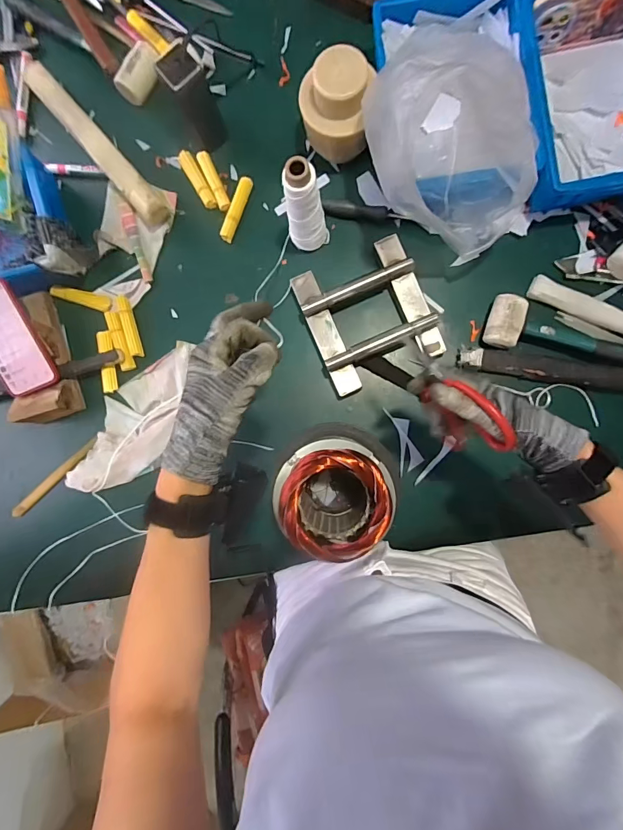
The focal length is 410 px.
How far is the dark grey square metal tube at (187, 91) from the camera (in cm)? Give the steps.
Edge pixels: (170, 49), (220, 147)
Physical span: about 16.0 cm
Apparent span = sqrt((220 - 170)^2 + (147 - 49)^2) = 110 px
Distance = focal length * physical span / apparent span = 410 * 16.0 / 110 = 59.6 cm
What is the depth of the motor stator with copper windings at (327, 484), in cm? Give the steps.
Edge pixels: (335, 423), (335, 563)
Physical span: about 19.0 cm
Apparent span = 563 - 423 = 140 px
Distance = focal length * physical span / apparent span = 410 * 19.0 / 140 = 55.6 cm
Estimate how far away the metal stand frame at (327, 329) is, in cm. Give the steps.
Edge pixels: (307, 271), (359, 391)
Physical span: about 19.9 cm
Apparent span = sqrt((359 - 307)^2 + (391 - 271)^2) = 131 px
Distance = focal length * physical span / apparent span = 410 * 19.9 / 131 = 62.3 cm
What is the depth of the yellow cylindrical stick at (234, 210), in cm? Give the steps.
Edge pixels: (248, 176), (223, 241)
Physical span: about 11.2 cm
Apparent span = sqrt((248 - 223)^2 + (241 - 176)^2) = 70 px
Distance = focal length * physical span / apparent span = 410 * 11.2 / 70 = 65.6 cm
